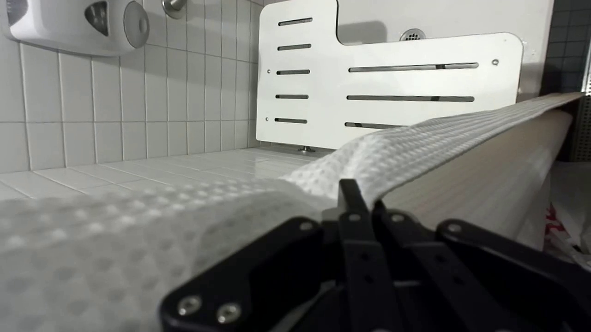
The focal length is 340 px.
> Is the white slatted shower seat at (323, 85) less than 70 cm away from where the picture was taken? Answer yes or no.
no
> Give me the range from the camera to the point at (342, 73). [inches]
about 45.3 in
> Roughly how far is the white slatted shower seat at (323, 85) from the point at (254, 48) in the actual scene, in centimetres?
about 36.2 cm
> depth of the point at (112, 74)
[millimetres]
about 939 mm
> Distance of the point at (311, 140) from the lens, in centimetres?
about 126.0 cm
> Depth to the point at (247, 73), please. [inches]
about 53.4 in
